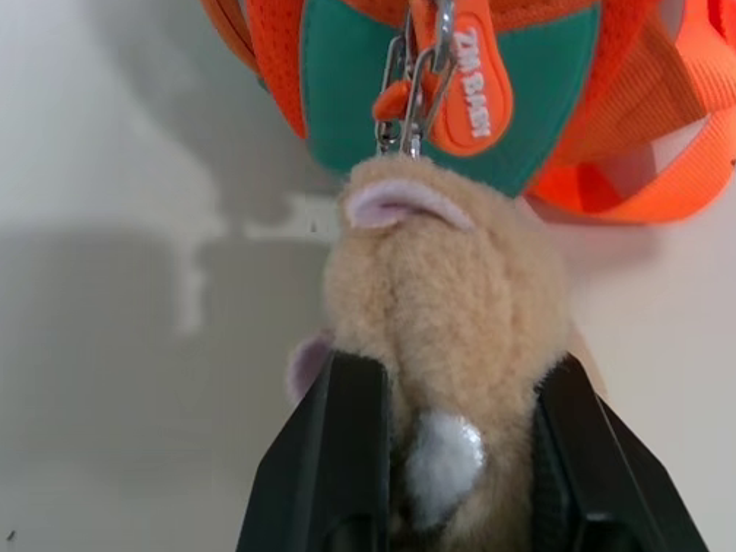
Input: Which is at a greater distance from the camera, point <269, 40> or point <519, 340>?
Output: Point <269, 40>
Input: Tell me how far into the scene the beige plush toy at <441, 304> sits, measured from the camera.
Output: 7.3 cm
Input: Tell me how far into the scene point <659, 497> sits, measured from the camera.
Output: 6.2 cm
Input: How far from the camera would you say point <487, 251> is?
Output: 7.6 cm
Input: Guess how far point <520, 392> is from the lens.
Output: 7.1 cm
Input: What's the camera's distance to point <468, 62>?
Output: 8.7 cm
Input: More than 4 cm between the camera and point <609, 422>? Answer yes or no.
Output: Yes
Input: Any idea how far the beige plush toy at <441, 304> is from point <520, 392>?
Output: 1.5 cm
